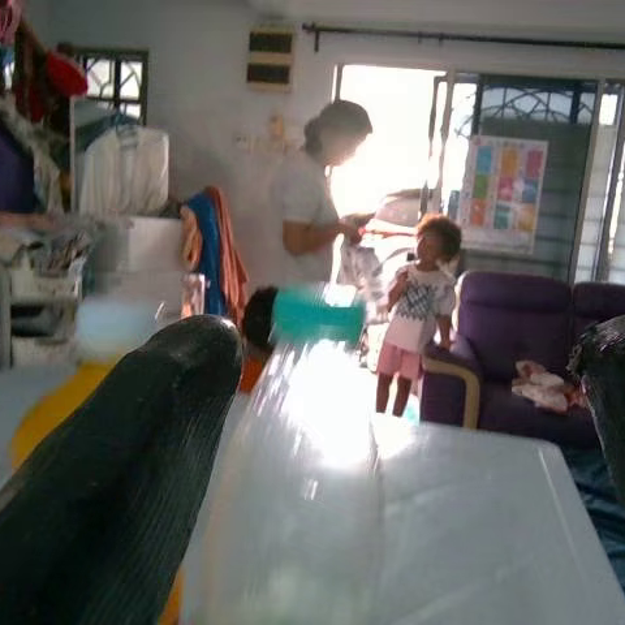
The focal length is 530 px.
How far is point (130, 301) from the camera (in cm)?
18.1
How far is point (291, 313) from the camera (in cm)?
18.5
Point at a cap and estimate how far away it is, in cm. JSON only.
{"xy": [301, 322], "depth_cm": 18.2}
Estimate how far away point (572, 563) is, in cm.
41.9
